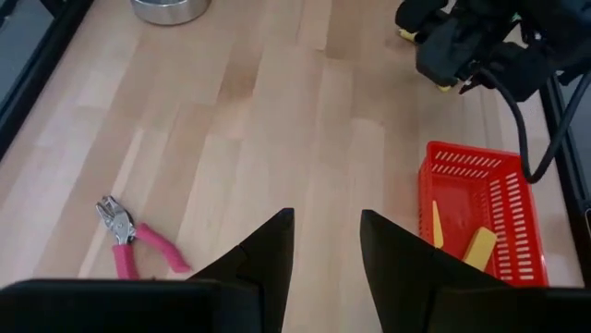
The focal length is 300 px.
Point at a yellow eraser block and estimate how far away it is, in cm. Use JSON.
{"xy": [478, 252], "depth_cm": 34.2}
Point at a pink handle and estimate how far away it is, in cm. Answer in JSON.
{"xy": [146, 234], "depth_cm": 33.1}
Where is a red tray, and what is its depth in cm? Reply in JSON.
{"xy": [471, 178], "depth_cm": 38.6}
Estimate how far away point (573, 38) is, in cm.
24.4
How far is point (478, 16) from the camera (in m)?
0.300
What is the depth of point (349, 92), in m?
0.441
